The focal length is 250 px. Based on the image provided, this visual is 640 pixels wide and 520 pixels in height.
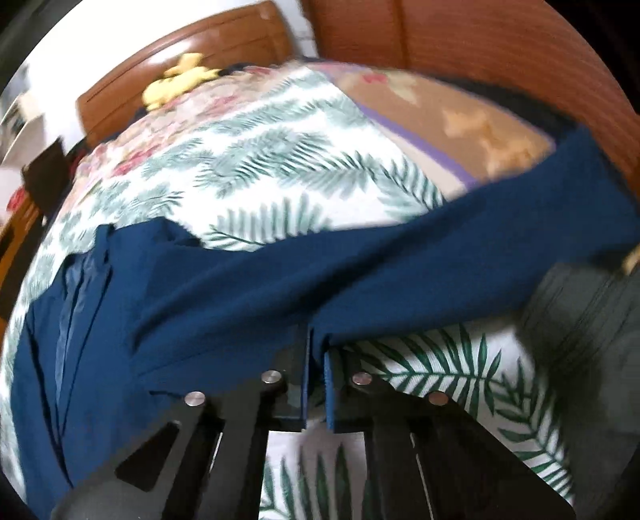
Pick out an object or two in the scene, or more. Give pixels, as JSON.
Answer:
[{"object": "grey garment", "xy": [588, 332]}]

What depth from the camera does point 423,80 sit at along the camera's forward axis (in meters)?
0.280

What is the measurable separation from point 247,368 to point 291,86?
555mm

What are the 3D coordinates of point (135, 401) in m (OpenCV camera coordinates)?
(-0.117, 0.090, 0.113)

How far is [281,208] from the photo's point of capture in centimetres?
22.0

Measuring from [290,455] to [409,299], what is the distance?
10.7 centimetres

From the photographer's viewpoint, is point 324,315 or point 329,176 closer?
point 324,315

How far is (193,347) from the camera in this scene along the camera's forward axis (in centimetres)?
13.1

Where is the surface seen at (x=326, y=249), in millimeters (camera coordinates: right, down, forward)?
(9, -11, 165)

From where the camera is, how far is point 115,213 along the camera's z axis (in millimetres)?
357

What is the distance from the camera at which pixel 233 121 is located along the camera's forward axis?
452 millimetres

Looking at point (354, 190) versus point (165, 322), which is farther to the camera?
point (354, 190)

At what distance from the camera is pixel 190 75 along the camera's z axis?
0.904 meters

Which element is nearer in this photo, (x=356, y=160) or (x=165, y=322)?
(x=165, y=322)

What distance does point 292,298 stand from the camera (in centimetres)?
13.5

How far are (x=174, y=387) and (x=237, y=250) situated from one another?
0.121m

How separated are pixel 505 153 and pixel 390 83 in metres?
0.227

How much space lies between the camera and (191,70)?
908 millimetres
